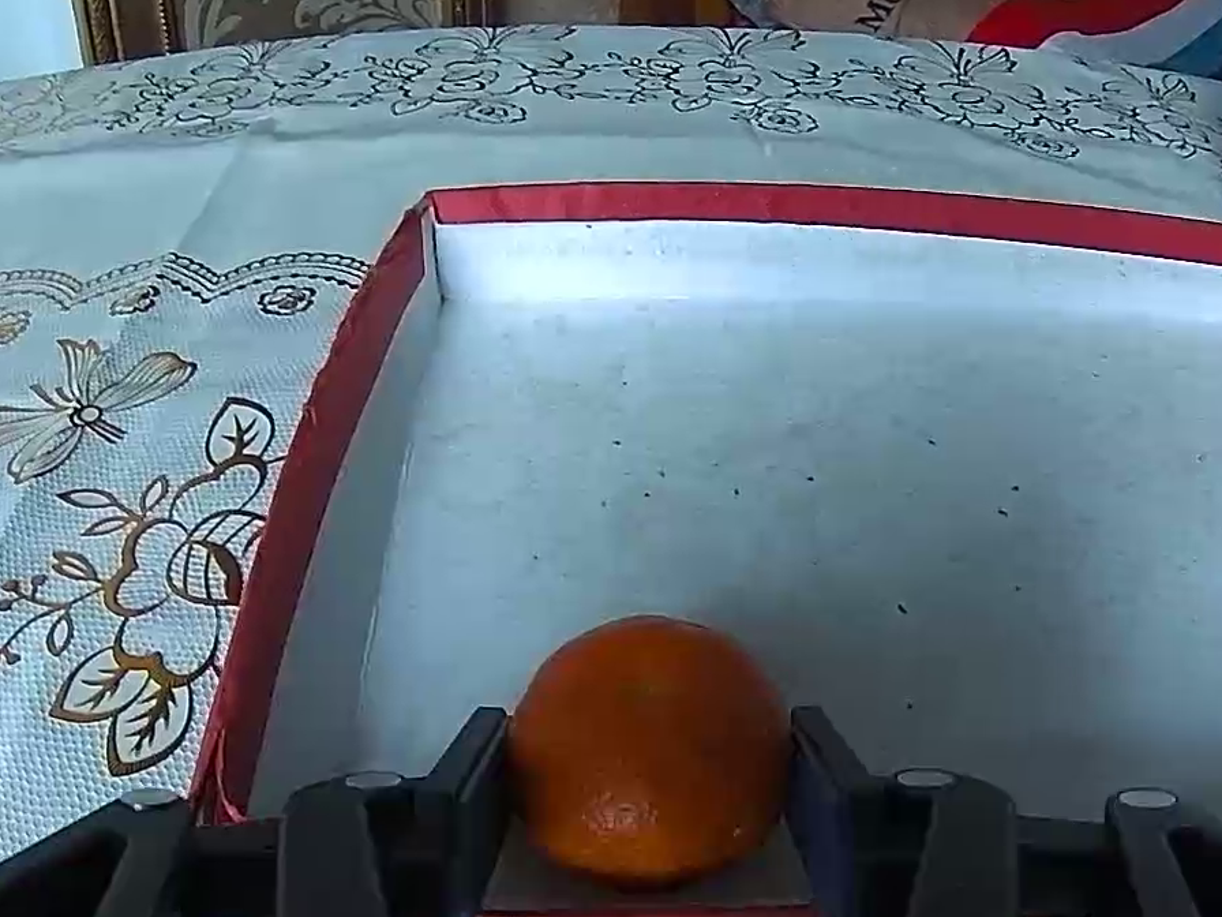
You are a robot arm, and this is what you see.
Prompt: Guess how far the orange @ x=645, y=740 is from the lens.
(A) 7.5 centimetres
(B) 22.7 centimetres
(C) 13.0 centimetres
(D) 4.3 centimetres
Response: (C)

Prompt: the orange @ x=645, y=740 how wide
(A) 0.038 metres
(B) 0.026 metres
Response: (A)

